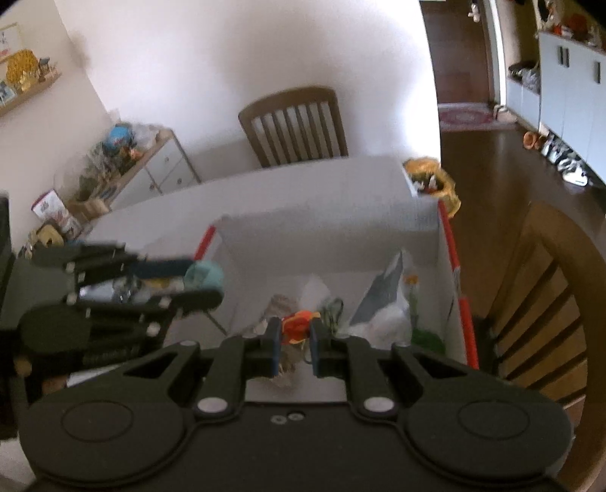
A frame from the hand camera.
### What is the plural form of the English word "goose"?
The plural is "geese".

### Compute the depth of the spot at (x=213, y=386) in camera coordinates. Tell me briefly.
I'd estimate 6.4 cm.

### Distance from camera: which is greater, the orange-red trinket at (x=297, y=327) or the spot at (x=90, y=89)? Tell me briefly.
It would be the spot at (x=90, y=89).

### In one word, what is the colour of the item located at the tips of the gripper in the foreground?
Orange

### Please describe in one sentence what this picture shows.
A black gripper reaches over an open white box with red edges on a white table, with assorted small items inside the box and wooden chairs, cabinets and a doorway in the room around it.

